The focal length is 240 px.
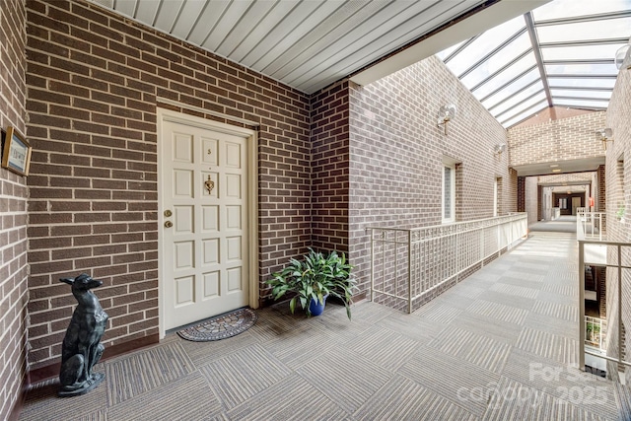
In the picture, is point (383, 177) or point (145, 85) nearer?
point (145, 85)

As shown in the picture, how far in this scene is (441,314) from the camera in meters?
2.53

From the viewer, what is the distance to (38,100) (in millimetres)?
1516

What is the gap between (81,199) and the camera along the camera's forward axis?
1.67 metres

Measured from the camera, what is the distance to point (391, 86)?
10.8ft

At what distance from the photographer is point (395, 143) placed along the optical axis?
3373 mm

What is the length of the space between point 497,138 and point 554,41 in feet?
11.2

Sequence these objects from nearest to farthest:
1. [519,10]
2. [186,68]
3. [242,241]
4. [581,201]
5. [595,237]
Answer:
[519,10]
[186,68]
[242,241]
[595,237]
[581,201]

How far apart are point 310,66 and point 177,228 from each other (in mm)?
2037

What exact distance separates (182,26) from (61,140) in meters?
1.23

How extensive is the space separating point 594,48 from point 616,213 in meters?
2.79

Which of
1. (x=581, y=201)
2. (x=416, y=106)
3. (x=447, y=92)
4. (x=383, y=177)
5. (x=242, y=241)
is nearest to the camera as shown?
(x=242, y=241)

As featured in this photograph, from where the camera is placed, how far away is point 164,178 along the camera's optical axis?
2115 mm

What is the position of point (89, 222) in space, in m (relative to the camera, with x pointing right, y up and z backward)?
(-1.60, -0.08, -1.70)

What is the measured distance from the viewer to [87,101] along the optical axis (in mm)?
1687

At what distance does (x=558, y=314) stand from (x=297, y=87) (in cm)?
378

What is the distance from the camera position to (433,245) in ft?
11.5

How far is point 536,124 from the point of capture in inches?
296

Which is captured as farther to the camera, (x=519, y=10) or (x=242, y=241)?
(x=242, y=241)

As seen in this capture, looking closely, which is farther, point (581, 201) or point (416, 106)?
point (581, 201)

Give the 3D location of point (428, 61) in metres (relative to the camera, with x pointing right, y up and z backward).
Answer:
(1.89, 2.49, -4.03)

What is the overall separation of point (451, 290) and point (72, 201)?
400 centimetres

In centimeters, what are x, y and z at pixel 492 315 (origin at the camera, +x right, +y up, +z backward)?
(183, -109, -249)
